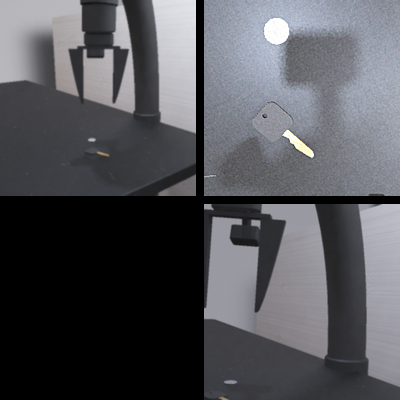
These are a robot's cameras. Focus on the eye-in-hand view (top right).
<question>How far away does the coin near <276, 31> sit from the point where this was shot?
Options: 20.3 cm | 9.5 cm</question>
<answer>20.3 cm</answer>
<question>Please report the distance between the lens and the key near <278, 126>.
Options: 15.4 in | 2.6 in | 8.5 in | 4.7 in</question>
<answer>8.5 in</answer>
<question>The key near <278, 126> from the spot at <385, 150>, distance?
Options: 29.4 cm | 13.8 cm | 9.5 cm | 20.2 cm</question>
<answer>9.5 cm</answer>
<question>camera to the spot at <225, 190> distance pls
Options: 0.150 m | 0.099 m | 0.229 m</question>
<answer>0.229 m</answer>
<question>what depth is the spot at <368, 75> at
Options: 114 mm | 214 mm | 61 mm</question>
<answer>214 mm</answer>
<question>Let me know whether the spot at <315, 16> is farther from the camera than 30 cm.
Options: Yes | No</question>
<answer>No</answer>
